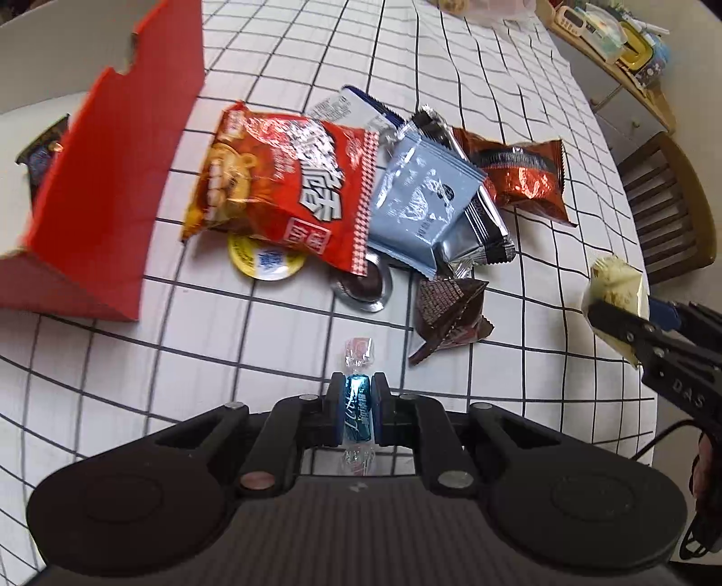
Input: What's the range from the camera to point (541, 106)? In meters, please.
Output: 0.335
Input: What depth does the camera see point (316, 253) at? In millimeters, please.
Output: 174
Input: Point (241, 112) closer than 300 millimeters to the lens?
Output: yes
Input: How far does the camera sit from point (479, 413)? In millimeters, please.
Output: 89
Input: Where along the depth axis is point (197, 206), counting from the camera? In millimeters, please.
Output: 154
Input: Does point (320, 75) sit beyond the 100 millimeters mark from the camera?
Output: yes
